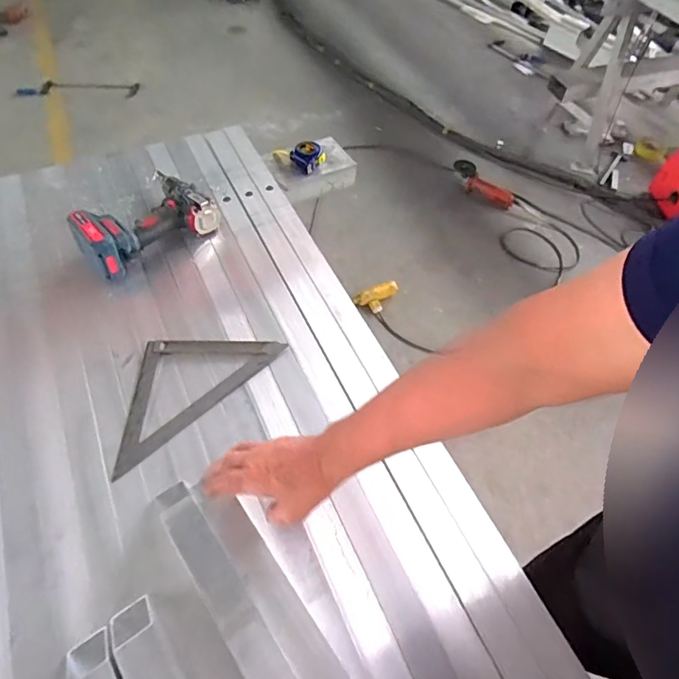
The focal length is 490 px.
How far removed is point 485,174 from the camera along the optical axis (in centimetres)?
198.0

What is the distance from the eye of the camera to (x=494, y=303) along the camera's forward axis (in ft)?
5.440

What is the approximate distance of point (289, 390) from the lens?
2.240 ft

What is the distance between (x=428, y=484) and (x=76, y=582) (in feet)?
1.380

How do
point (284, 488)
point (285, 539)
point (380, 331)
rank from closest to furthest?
point (284, 488)
point (285, 539)
point (380, 331)

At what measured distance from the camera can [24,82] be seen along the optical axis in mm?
2157

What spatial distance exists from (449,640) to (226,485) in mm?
292

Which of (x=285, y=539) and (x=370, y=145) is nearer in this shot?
(x=285, y=539)

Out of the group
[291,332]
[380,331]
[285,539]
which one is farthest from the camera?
[380,331]

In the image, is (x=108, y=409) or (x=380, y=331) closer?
(x=108, y=409)

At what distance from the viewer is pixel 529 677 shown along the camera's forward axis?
0.505m

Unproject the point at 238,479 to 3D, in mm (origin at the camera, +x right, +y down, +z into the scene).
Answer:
(-101, 140, 486)

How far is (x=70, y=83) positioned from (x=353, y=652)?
8.865 ft

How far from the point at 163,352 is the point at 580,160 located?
220.9cm

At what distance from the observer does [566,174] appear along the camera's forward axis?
80.81 inches

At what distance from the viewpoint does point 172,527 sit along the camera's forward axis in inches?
21.17

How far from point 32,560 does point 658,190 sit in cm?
243.5

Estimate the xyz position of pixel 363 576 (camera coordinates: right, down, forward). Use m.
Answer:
(0.027, 0.268, 0.550)

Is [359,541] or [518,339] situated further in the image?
[359,541]

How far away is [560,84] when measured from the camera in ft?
6.515

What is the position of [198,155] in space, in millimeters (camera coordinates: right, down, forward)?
(-288, -375, 989)

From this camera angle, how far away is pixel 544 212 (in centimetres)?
190.1

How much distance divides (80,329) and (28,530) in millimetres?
294
